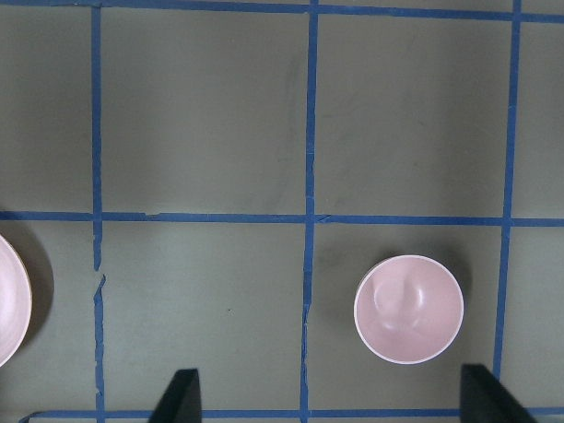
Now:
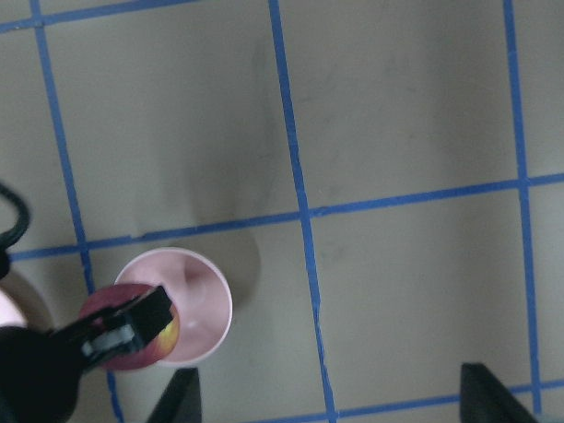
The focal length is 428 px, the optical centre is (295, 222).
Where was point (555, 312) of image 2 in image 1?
[519, 344]
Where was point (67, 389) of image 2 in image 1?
moved
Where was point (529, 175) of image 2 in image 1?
[512, 216]
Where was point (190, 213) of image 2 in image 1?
[205, 201]
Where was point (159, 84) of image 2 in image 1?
[198, 79]
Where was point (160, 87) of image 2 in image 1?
[198, 81]
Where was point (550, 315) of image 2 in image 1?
[515, 346]
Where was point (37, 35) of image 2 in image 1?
[93, 14]
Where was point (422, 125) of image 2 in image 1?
[426, 157]
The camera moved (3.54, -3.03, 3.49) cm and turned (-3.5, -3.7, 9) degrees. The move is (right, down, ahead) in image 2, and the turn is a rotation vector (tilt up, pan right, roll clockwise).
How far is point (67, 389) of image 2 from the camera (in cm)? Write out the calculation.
Match in image 1: it moved, so can't triangulate
Depth ~ 25.0 cm
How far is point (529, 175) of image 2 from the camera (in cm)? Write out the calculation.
Match in image 1: (512, 216)
Lens distortion: small
With the camera's turn undone = (512, 216) rotated by (3.5, 3.7, -9) degrees = (543, 152)
Disparity in y = 152 - 175 = -23 px
Pixels from centre = 152 - 222 = -70 px
Depth = (focal length * move down - pixels from centre * move ahead) / disparity = (428 * (-3.03) - (-70) * 3.49) / (-23) = (-1296.84 - (-244.3)) / (-23) = -1052.54 / (-23) = 45.8 cm
